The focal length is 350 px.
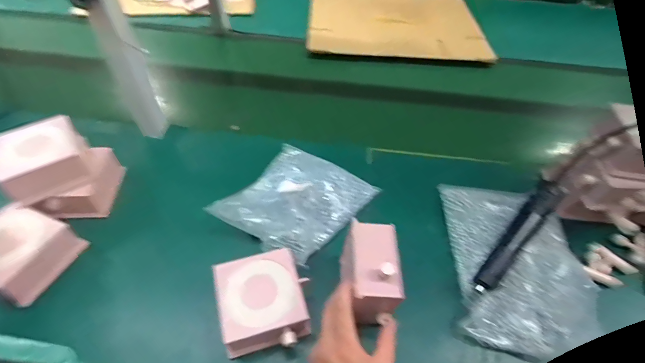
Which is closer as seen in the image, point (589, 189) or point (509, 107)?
point (589, 189)

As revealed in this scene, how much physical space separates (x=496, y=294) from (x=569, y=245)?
186 millimetres

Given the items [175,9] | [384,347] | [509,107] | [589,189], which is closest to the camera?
[384,347]

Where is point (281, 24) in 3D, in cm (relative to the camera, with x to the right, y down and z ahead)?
(-12.1, -46.8, 105.1)

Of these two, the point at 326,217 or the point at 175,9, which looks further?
the point at 175,9

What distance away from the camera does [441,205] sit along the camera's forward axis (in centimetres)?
60.7

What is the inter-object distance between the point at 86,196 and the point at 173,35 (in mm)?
635

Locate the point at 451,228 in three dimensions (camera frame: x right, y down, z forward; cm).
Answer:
(21.1, 7.7, 57.4)

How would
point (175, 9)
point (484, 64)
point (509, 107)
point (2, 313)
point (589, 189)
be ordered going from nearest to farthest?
point (2, 313), point (589, 189), point (509, 107), point (484, 64), point (175, 9)

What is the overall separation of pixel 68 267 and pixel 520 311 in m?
0.656

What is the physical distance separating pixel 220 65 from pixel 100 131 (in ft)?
1.489

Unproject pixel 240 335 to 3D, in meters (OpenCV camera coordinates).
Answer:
(-0.097, 0.182, 0.415)

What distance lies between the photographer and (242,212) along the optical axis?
0.534 meters

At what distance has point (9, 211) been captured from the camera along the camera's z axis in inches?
19.49

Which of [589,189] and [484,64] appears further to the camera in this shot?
[484,64]

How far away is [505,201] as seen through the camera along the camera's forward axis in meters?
0.585

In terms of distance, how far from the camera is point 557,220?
571 millimetres

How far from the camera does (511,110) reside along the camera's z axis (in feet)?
2.766

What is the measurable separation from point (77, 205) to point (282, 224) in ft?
1.055

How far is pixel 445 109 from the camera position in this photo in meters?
0.939

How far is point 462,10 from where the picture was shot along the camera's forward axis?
1026mm

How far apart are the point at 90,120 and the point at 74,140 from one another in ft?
0.612

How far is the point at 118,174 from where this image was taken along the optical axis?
60.3cm
